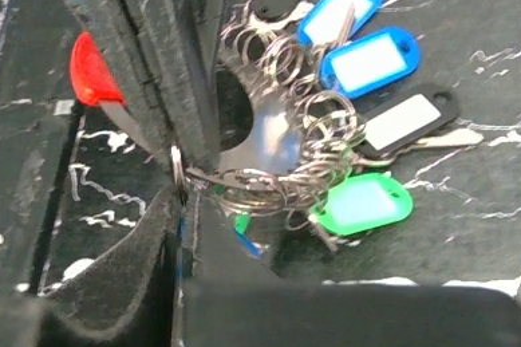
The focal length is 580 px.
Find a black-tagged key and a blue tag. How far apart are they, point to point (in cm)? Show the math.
Black-tagged key: at (417, 111), depth ≈ 23.5 cm
Blue tag: at (370, 62), depth ≈ 24.2 cm
Difference across the image ≈ 2.7 cm
Depth difference = 24.2 − 23.5 = 0.7 cm
Total distance = √(difference across the image² + depth difference²) = √(2.7² + 0.7²) = 2.8 cm
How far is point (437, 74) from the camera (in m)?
0.247
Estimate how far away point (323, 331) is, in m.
0.032
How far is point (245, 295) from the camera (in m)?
0.034
